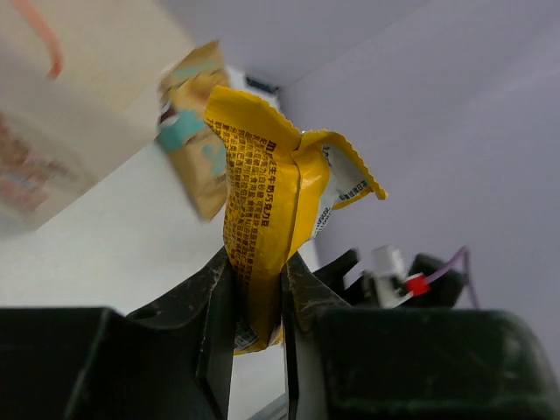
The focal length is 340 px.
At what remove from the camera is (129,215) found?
0.491 metres

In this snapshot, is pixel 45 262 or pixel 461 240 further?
pixel 461 240

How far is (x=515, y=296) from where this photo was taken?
2.121 feet

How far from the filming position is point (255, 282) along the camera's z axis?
0.389 feet

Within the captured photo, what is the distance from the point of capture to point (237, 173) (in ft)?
0.361

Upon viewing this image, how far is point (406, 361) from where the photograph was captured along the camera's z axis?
3.1 cm

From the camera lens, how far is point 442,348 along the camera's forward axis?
3.1 cm

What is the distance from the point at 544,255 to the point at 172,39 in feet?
2.297

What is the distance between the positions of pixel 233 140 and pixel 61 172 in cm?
27.8

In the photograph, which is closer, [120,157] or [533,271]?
[120,157]

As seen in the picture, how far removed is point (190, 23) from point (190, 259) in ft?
1.486

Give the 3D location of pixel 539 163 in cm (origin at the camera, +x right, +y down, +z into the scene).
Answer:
(48.3, -9.1, 61.6)

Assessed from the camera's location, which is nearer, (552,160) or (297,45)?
(552,160)

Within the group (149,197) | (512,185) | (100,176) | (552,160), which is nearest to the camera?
(100,176)

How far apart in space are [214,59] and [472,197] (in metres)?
0.560

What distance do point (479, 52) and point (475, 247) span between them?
1.263ft

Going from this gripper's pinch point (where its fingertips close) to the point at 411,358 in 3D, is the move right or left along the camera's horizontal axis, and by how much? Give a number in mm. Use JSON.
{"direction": "right", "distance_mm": 18}

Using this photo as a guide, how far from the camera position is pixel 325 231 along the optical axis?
0.887 m

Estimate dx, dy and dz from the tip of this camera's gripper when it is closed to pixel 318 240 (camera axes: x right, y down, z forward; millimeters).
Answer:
(117, 49, 699)

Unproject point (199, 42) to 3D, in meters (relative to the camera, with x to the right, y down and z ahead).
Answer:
(-0.153, -0.356, 0.711)

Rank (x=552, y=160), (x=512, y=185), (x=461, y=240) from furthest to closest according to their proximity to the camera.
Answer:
(x=461, y=240) > (x=512, y=185) > (x=552, y=160)

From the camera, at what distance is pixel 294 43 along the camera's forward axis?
77.6 cm

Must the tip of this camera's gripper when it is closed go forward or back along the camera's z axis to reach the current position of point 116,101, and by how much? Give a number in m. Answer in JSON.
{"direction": "forward", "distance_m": 0.091}

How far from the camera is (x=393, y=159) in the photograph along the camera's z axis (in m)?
0.779

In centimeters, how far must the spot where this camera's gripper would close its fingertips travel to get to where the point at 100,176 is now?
23.7

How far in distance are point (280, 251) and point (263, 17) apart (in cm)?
69.4

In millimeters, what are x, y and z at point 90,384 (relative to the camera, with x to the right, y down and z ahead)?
(-21, 20, 39)
